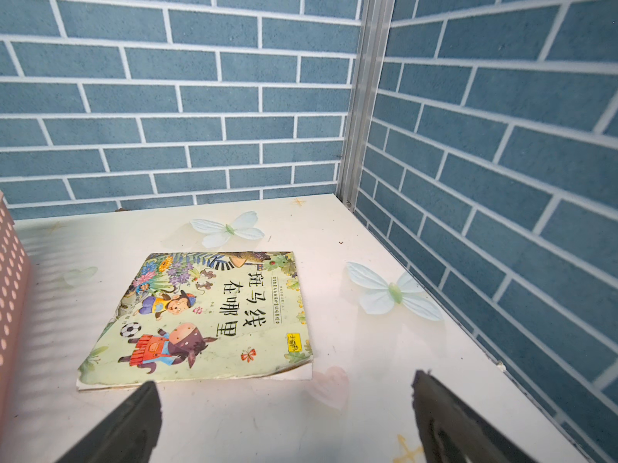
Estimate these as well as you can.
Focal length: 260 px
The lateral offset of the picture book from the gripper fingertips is 72 millimeters left.
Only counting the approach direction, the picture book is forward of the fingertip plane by 133 millimeters.
